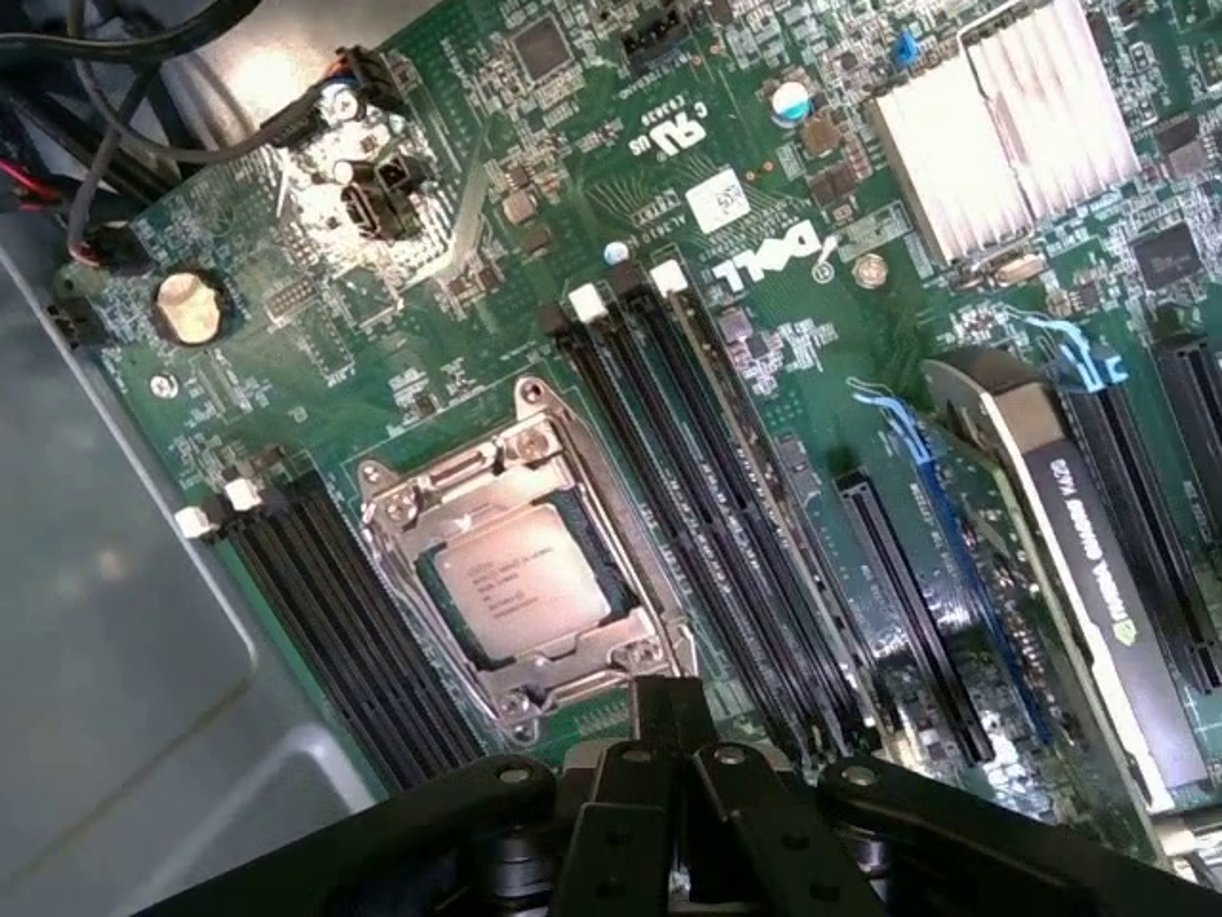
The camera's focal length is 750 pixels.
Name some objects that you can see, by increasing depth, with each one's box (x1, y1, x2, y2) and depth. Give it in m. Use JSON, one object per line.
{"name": "black cable", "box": [0, 0, 262, 65], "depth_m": 0.157}
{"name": "black RAM slot", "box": [1157, 334, 1222, 535], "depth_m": 0.173}
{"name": "black PCIe slot", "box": [1067, 386, 1222, 693], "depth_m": 0.180}
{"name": "black cable", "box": [67, 69, 157, 258], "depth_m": 0.187}
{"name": "black PCIe slot", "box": [548, 319, 806, 760], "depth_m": 0.190}
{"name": "black cable", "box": [67, 0, 321, 164], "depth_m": 0.194}
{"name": "black PCIe slot", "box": [838, 472, 993, 762], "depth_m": 0.197}
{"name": "green motherboard", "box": [55, 0, 1222, 860], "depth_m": 0.204}
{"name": "black PCIe slot", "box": [621, 283, 874, 749], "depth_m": 0.211}
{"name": "black PCIe slot", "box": [598, 317, 832, 739], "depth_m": 0.213}
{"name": "silver CPU processor", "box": [359, 378, 695, 745], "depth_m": 0.214}
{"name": "black RAM slot", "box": [225, 474, 481, 791], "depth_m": 0.233}

